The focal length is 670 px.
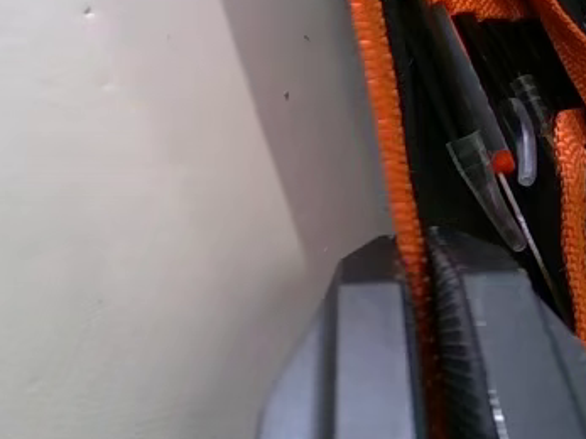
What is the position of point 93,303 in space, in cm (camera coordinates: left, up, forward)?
(2.7, -1.1, 9.3)

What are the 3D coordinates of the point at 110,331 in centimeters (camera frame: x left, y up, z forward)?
(2.4, -1.5, 9.2)

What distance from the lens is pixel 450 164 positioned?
12.6cm

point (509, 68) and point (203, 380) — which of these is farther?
point (509, 68)

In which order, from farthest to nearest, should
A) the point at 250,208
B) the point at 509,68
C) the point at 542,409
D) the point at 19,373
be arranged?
the point at 509,68 → the point at 250,208 → the point at 19,373 → the point at 542,409

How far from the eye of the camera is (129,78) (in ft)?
0.359

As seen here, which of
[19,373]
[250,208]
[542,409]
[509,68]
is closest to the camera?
[542,409]

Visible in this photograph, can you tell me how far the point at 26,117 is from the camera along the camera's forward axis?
0.099 m

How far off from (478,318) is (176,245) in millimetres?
49

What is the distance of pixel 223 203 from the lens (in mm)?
108

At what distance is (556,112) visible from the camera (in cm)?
14.7

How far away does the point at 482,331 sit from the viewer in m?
0.069

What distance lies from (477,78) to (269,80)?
4.1 centimetres

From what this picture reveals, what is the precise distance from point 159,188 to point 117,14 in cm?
3.3

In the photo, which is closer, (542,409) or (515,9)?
(542,409)

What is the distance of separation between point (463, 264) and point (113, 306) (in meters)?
0.048

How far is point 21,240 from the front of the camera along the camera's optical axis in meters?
0.092

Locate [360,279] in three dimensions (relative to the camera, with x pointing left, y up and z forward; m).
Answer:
(-0.008, -0.007, 0.082)

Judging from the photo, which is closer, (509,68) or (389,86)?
(389,86)

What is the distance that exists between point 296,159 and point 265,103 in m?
0.012

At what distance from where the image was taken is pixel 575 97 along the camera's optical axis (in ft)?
0.506

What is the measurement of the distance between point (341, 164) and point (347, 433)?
70 millimetres

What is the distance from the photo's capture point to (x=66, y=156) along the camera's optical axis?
99mm
